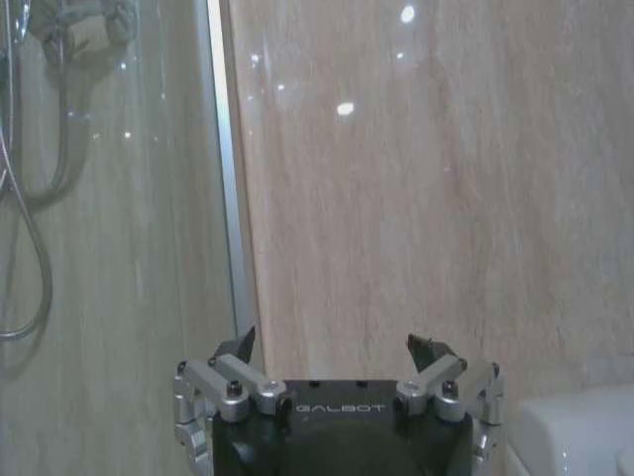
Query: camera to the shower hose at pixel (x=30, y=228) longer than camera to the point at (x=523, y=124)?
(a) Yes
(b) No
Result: a
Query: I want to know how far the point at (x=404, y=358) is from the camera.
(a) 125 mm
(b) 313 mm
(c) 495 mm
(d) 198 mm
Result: c
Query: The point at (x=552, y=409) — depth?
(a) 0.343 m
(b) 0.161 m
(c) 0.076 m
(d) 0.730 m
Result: a
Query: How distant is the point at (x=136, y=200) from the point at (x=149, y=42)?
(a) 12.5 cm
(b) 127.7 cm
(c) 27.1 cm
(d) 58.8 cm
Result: c
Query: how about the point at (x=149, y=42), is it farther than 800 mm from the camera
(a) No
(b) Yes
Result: a
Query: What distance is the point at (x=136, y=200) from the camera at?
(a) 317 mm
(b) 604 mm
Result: b
